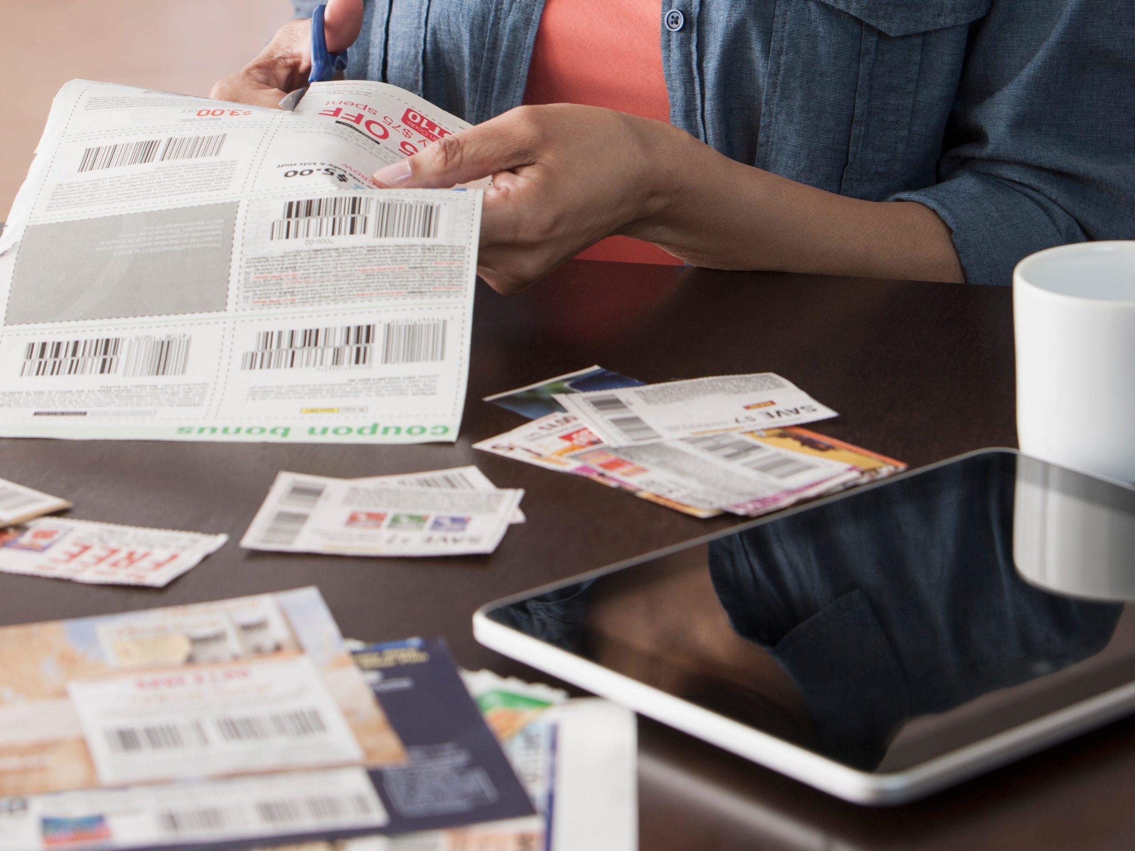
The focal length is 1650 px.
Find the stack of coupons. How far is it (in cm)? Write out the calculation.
Location: (686, 442)
Endpoints: (488, 400), (904, 465)
Size in pixels = sqrt((904 - 488)^2 + (465 - 400)^2) = 421 px
Physical size: about 17.5 cm
Depth = focal length * physical size / size in pixels = 1650 * 17.5 / 421 = 68.6 cm
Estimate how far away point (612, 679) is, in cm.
52.5
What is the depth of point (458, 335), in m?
0.726
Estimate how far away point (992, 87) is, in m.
1.005
